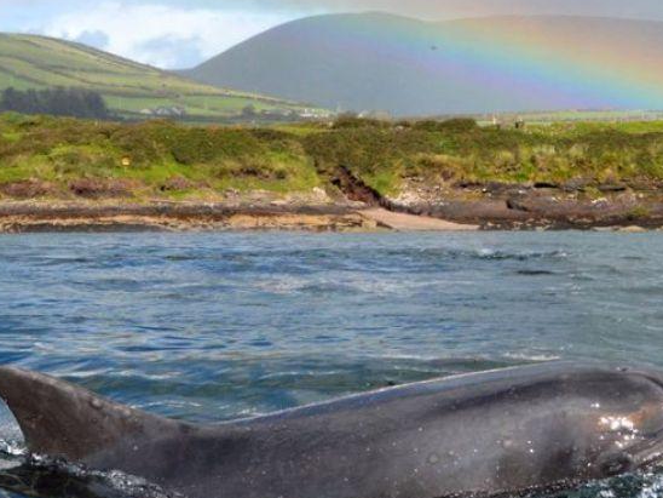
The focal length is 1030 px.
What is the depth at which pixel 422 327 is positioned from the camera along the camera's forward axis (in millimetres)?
16702

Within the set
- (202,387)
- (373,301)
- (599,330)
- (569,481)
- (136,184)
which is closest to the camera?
(569,481)

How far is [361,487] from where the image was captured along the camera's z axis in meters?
7.18

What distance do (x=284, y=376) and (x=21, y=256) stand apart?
23592 mm

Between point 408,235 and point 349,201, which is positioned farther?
point 349,201

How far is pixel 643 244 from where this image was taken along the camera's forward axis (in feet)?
127

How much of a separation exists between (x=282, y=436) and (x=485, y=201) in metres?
49.8

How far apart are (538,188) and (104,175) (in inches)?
937

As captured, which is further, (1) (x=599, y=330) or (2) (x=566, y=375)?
(1) (x=599, y=330)

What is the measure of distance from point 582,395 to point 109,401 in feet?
11.7

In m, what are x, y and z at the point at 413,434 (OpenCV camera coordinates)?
(0.59, 1.34, 7.38)

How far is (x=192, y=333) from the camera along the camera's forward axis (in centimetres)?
1664

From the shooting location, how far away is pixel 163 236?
45238 mm

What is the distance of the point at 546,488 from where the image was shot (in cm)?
729

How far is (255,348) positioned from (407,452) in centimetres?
772

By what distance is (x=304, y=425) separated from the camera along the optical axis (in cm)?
765

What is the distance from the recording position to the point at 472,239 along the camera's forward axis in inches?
1708

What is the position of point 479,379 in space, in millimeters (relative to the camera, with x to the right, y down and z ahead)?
(1156, 1022, 7958)

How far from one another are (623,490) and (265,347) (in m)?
8.27

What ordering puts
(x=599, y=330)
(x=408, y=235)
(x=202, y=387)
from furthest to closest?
(x=408, y=235) → (x=599, y=330) → (x=202, y=387)

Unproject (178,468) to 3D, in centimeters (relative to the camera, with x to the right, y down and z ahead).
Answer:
(-110, 158, 757)

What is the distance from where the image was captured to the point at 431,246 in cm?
3864

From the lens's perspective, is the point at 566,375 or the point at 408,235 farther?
the point at 408,235
